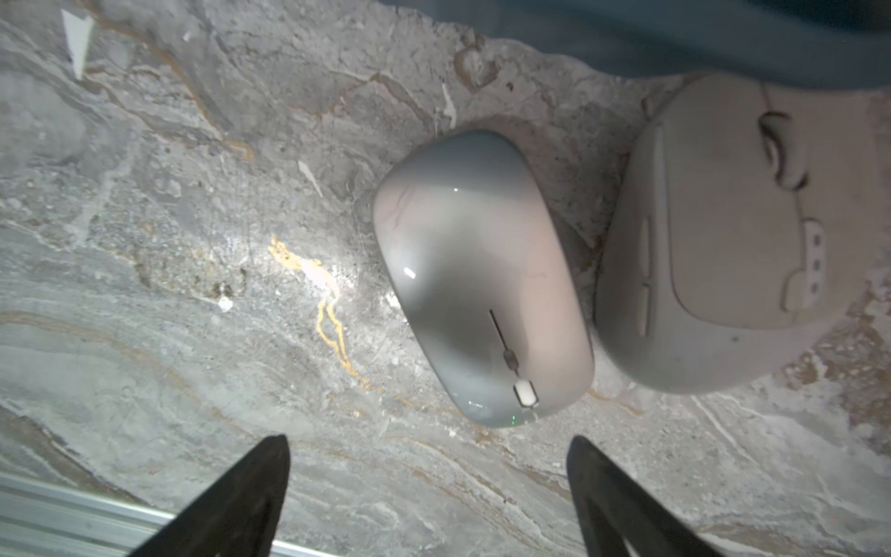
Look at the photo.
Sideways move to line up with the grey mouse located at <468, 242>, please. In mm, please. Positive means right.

12

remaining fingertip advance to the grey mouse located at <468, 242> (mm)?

31

